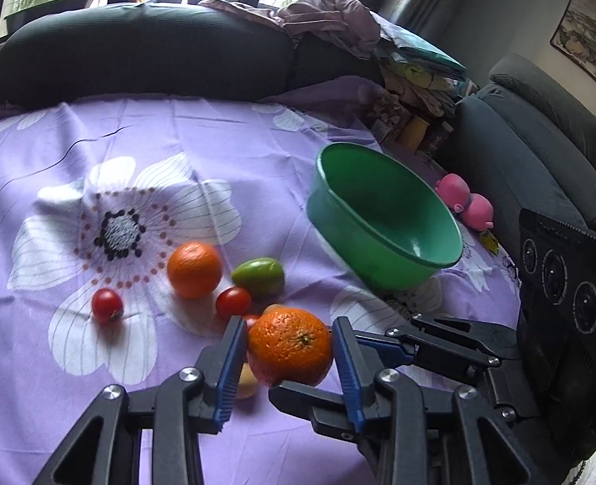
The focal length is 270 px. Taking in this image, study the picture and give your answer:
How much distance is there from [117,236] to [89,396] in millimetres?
136

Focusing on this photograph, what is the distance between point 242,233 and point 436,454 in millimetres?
231

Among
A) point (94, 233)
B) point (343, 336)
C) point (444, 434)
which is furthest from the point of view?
point (94, 233)

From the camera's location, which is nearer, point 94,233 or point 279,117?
point 94,233

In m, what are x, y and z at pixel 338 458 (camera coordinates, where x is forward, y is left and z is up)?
(0.135, -0.028, -0.145)

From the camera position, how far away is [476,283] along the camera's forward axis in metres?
0.405

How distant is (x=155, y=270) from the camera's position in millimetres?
205

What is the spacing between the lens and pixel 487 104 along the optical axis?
72.4cm

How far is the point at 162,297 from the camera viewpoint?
0.195 m

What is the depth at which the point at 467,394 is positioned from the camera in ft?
0.200

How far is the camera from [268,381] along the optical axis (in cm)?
10.7

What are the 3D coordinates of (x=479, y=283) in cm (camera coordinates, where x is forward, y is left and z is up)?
(41.0, -33.7, -7.1)

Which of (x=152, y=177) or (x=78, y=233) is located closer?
(x=78, y=233)

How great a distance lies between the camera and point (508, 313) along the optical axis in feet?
1.346

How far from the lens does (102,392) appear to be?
0.057 metres

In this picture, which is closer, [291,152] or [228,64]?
[291,152]

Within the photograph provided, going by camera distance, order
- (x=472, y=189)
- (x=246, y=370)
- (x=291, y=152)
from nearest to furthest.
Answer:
(x=246, y=370), (x=291, y=152), (x=472, y=189)

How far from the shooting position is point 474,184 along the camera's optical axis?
2.209 feet

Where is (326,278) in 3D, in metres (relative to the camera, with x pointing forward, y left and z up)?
(0.230, -0.025, -0.032)

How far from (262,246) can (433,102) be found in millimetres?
752

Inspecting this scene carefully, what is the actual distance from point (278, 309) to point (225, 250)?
13.4 centimetres

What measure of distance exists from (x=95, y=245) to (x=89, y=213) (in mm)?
31

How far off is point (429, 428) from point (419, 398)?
0.051 feet
